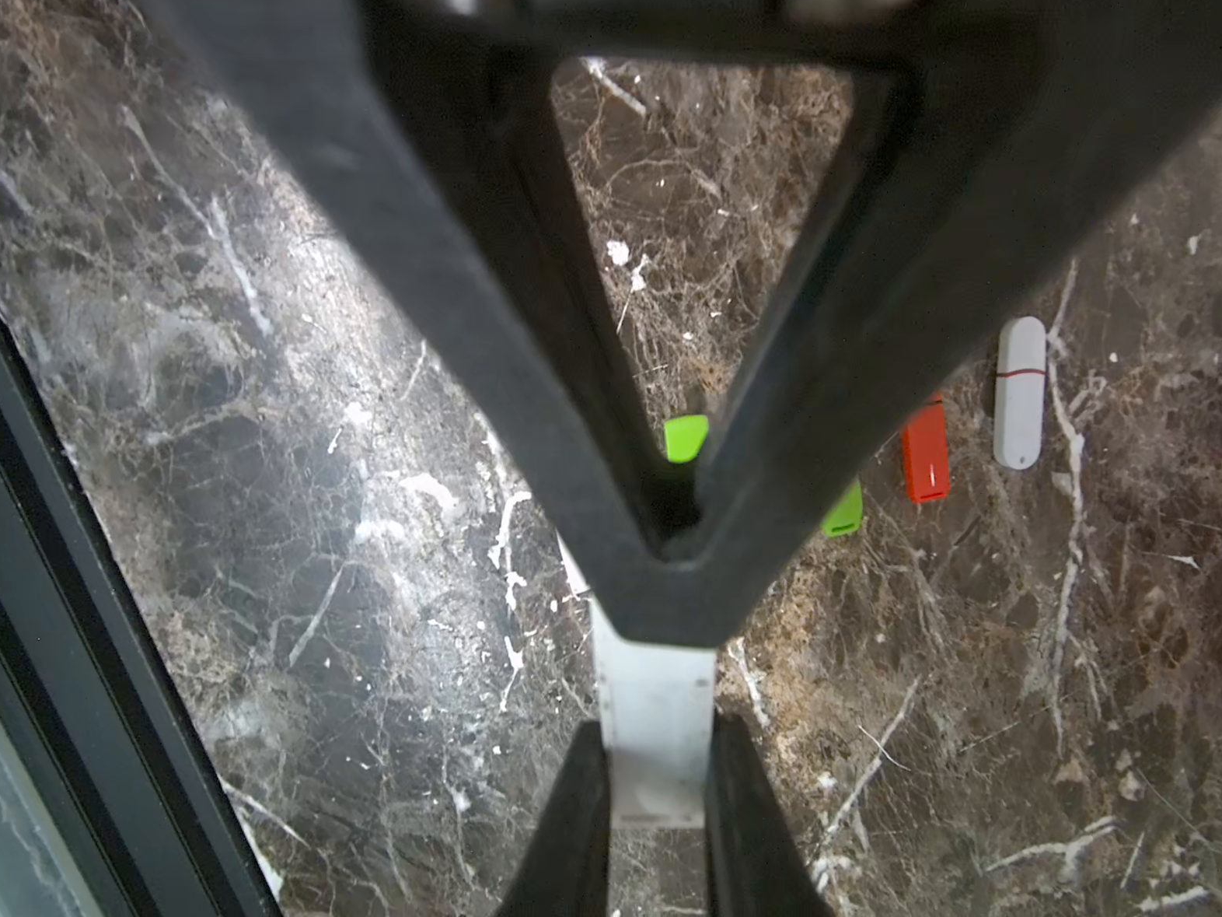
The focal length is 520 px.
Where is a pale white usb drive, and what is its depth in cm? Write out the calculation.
Location: (655, 712)
Endpoints: (596, 690), (714, 668)
Span in pixels = sqrt((714 - 596)**2 + (690 - 668)**2) = 120 px
Physical span ~ 2.0 cm
Distance = focal length * physical span / span in pixels = 520 * 2.0 / 120 = 8.7 cm
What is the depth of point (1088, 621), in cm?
24.8
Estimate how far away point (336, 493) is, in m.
0.206
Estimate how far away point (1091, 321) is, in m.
0.230
